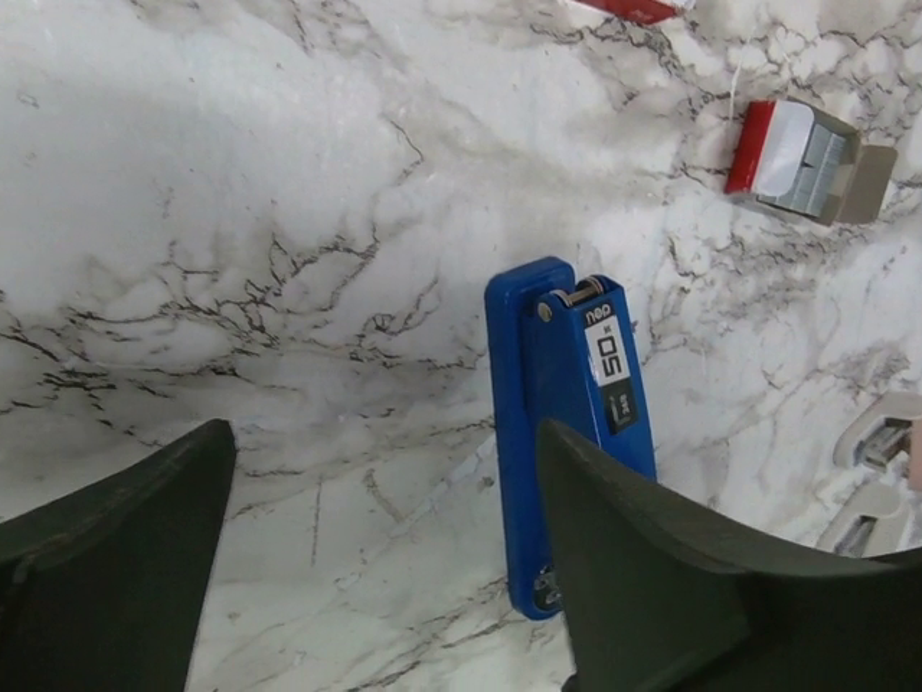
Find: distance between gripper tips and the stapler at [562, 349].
6.2 cm

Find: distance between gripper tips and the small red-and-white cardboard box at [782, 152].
19.0 cm

